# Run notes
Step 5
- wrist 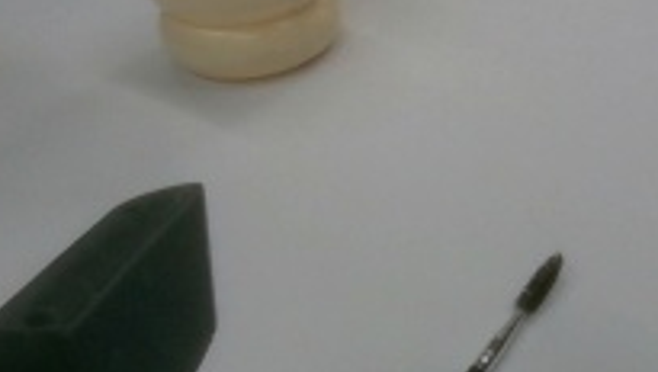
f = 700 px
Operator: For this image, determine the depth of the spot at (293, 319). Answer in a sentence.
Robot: I'd estimate 0.254 metres.
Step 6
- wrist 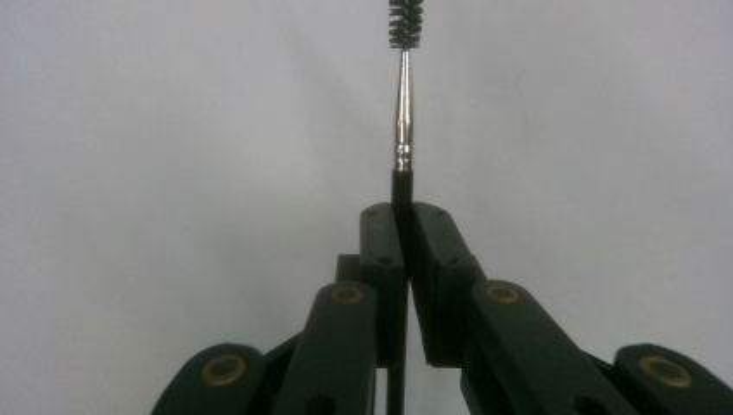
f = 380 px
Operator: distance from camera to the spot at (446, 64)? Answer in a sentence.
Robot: It's about 0.156 metres away.
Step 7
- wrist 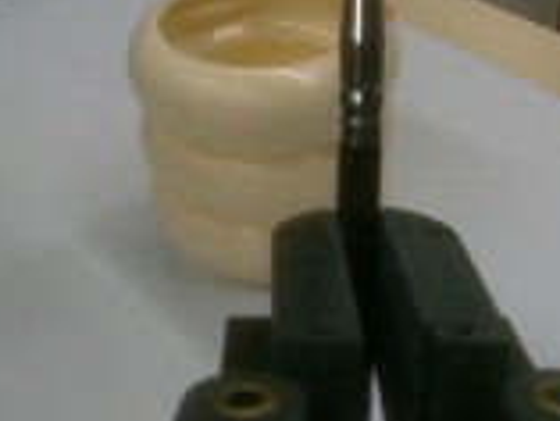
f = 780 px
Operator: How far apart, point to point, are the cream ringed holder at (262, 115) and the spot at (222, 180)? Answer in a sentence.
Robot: It comes to 0.035 metres.
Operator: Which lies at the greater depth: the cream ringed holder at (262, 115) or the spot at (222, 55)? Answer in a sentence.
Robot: The farther one is the spot at (222, 55).
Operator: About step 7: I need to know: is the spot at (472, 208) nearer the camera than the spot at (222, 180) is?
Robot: No.
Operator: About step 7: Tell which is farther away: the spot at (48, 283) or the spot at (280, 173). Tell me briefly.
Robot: The spot at (48, 283), by depth.
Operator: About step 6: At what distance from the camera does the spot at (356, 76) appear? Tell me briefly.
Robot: 0.155 metres or so.
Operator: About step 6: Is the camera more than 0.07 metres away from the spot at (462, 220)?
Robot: Yes.
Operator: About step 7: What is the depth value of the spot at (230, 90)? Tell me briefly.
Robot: Maybe 0.262 metres.
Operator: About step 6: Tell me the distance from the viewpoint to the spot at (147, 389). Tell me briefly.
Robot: Maybe 0.148 metres.
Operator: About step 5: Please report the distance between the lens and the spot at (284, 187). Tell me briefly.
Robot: Estimated at 0.312 metres.
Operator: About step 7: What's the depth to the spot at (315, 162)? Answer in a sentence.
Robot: It's roughly 0.284 metres from the lens.
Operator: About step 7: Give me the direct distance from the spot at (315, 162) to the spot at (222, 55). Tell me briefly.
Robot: Somewhere around 0.072 metres.
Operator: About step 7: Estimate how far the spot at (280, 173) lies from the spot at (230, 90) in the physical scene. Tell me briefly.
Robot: Estimated: 0.037 metres.
